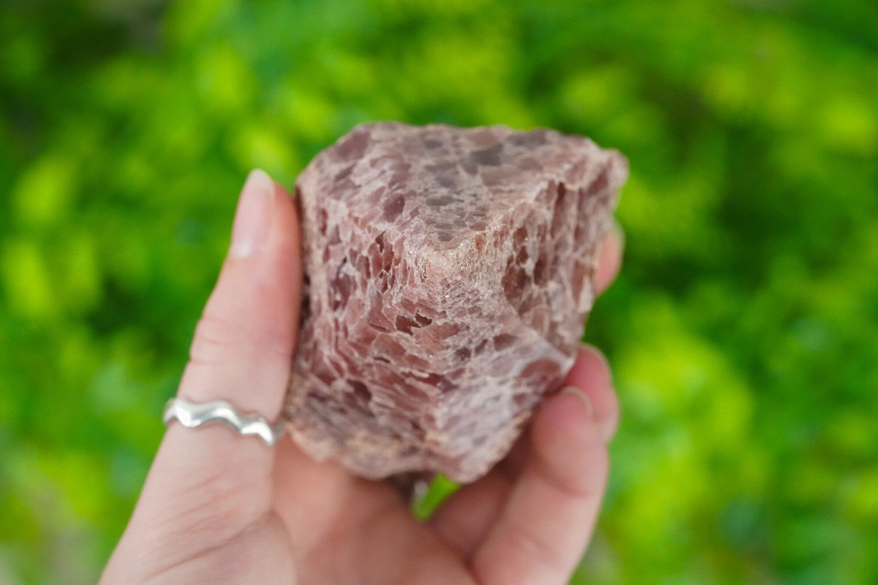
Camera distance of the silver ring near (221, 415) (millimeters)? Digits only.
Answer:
170
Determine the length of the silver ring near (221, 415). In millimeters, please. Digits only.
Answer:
21
